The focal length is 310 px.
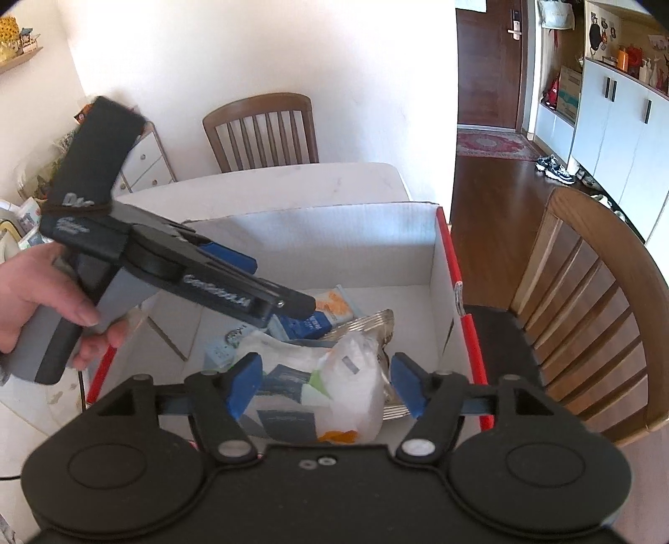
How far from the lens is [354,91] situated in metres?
0.993

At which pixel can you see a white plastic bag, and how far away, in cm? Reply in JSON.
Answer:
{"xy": [355, 385], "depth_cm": 19.3}

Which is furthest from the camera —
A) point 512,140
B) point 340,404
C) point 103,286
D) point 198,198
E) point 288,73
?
point 512,140

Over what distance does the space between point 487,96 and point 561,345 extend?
2.647m

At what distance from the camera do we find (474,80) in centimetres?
205.4

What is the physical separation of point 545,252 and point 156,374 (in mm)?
660

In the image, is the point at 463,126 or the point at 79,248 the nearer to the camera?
the point at 79,248

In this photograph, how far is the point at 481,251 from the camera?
138.8 centimetres

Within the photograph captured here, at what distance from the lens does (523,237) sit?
1416 millimetres

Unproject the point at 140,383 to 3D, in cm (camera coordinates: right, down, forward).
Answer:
(-5.6, 2.9, 7.8)

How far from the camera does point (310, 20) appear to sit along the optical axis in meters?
0.786

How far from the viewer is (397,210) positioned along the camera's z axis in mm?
269

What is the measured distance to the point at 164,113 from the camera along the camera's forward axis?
1.062 m

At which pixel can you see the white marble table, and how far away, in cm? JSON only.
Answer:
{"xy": [292, 184], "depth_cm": 53.1}

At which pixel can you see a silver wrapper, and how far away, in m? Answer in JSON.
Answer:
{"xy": [372, 322], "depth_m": 0.273}

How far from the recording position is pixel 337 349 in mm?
209

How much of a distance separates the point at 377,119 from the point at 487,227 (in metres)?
0.857

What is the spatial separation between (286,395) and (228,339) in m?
0.108

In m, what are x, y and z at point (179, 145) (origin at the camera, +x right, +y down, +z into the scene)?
(-0.670, -0.634, 1.186)

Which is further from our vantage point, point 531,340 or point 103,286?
point 531,340
